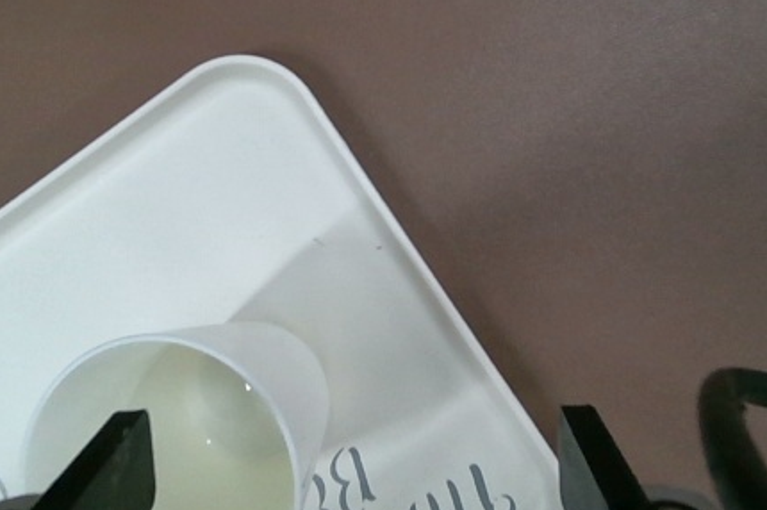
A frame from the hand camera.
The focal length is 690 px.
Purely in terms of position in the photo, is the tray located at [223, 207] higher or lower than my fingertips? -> Higher.
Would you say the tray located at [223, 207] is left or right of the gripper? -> Left.
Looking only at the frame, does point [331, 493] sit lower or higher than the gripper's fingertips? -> Lower.
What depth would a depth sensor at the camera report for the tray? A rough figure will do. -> Roughly 26 cm.
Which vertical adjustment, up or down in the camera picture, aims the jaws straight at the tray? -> Up.
